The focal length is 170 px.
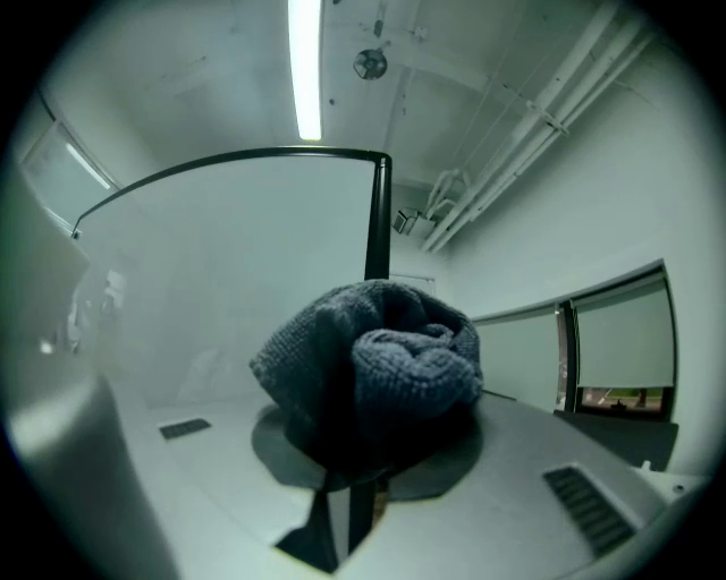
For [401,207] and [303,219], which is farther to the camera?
[401,207]

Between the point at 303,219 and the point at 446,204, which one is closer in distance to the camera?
the point at 303,219

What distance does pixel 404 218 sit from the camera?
221.0cm

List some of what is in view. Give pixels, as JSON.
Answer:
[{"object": "dark blue-grey knitted cloth", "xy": [374, 364]}]

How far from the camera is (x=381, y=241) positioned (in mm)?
144

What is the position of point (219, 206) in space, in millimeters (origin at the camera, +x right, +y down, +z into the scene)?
(-171, -96, 149)

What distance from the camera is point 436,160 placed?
5.985 ft

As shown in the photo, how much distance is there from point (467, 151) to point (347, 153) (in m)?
2.276

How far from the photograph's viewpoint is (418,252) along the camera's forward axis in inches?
95.20

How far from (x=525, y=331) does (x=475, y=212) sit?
4.084 feet

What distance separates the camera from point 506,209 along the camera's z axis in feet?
4.470

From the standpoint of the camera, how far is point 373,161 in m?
0.170

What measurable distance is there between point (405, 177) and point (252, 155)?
8.416ft

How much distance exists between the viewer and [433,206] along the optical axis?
1898 mm

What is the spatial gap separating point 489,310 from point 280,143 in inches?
127.75

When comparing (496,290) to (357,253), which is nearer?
(357,253)

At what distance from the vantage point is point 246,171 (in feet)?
0.513

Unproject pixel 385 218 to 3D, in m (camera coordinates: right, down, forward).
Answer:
(0.015, -0.066, 0.149)
